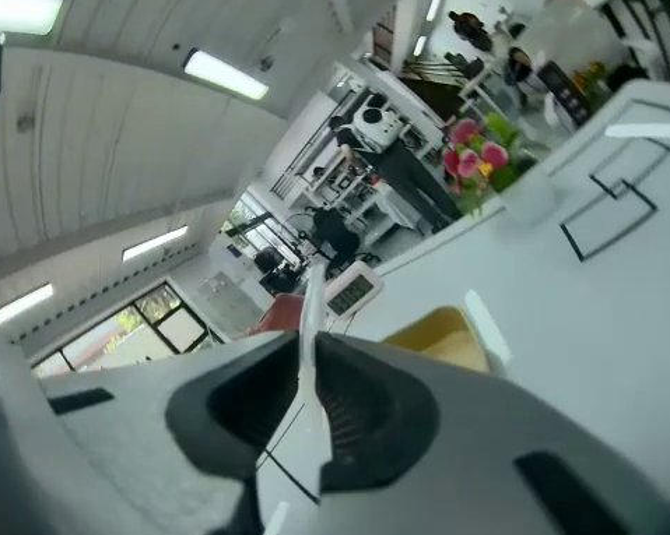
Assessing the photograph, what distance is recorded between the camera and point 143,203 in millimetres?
2072

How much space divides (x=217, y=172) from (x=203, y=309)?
2834 mm

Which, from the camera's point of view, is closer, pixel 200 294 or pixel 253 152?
pixel 253 152

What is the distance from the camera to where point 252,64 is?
1.69m

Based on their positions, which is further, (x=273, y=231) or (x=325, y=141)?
(x=273, y=231)

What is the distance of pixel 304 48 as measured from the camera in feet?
6.57

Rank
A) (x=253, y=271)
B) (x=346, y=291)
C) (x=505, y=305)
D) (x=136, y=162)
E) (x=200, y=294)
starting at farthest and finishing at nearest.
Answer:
1. (x=253, y=271)
2. (x=200, y=294)
3. (x=136, y=162)
4. (x=346, y=291)
5. (x=505, y=305)

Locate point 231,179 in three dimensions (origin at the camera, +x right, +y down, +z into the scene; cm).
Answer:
(-202.4, -168.8, 360.3)

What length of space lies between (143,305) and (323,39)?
5.75 meters

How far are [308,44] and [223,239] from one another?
438.1 centimetres

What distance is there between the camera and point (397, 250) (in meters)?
2.64

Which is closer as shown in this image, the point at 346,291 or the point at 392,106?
the point at 346,291

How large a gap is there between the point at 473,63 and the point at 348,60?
1929 mm

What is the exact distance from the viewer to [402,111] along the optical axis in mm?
2588

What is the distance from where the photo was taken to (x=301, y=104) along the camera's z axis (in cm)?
297.0

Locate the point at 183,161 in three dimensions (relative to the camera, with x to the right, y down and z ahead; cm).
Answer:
(-199.2, -135.1, 215.7)

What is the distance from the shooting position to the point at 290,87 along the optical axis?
260.2cm

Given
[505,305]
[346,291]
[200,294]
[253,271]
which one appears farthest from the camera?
[253,271]

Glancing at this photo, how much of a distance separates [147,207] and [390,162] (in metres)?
3.15

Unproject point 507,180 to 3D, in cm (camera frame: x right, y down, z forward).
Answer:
(19.6, -8.8, 19.2)

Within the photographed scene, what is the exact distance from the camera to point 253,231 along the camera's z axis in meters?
4.50

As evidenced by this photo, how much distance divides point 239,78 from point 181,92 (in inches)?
24.26

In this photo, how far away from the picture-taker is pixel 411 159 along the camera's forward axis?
1.77m
